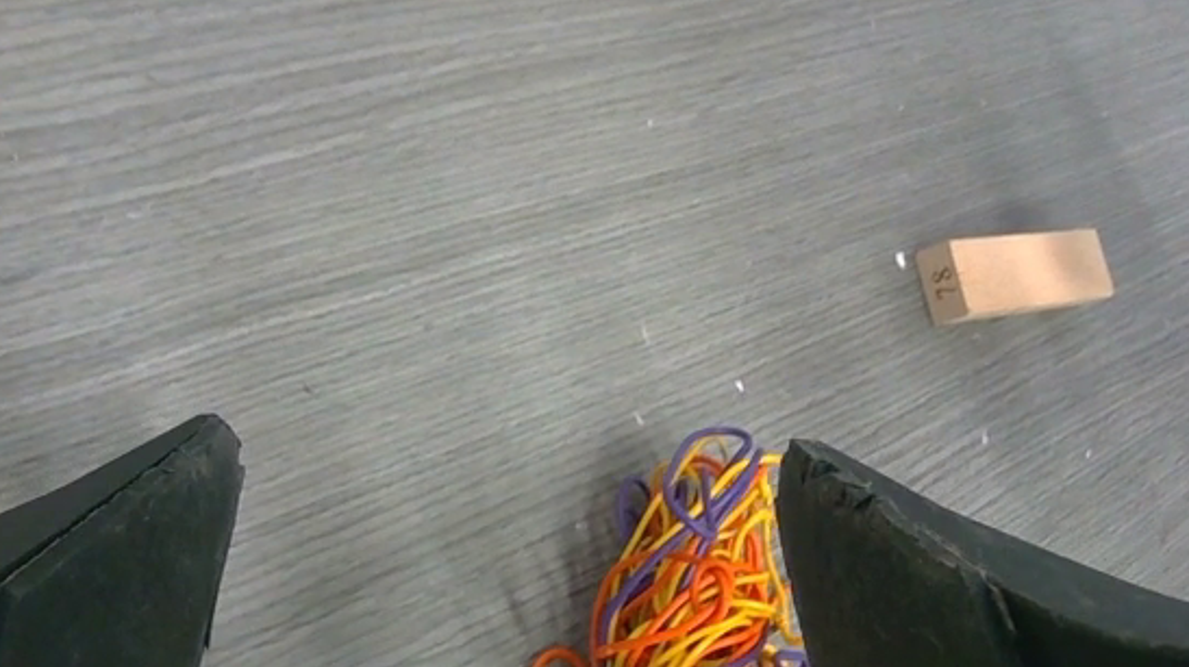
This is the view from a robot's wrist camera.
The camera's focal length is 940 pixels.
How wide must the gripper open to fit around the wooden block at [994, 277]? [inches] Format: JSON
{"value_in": 1.0}
